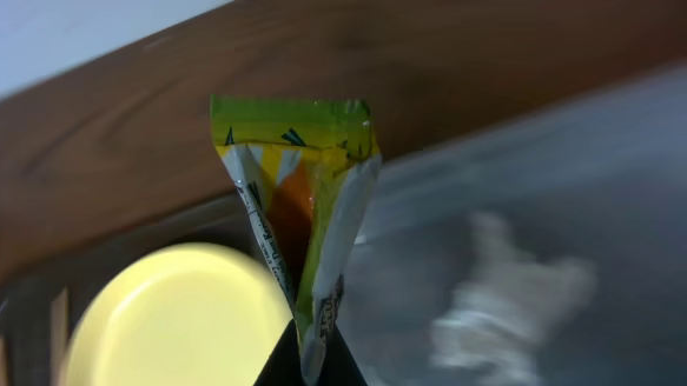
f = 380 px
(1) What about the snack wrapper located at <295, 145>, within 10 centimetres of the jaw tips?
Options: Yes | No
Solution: Yes
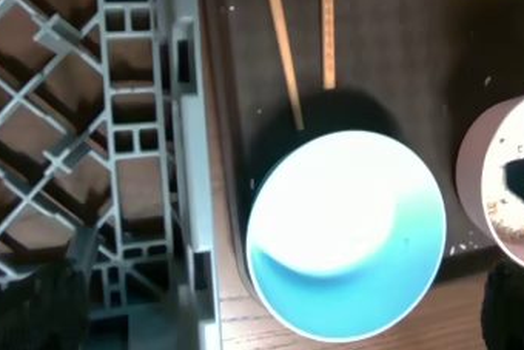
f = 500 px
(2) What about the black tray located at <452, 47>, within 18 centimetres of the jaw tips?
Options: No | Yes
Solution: No
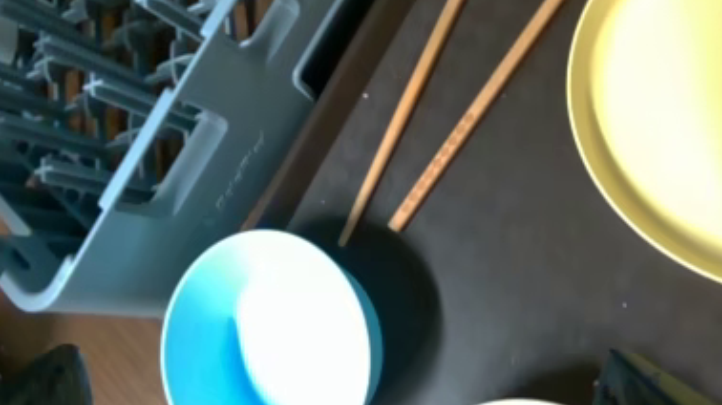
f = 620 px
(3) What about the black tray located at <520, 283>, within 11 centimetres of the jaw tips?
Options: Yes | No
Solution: No
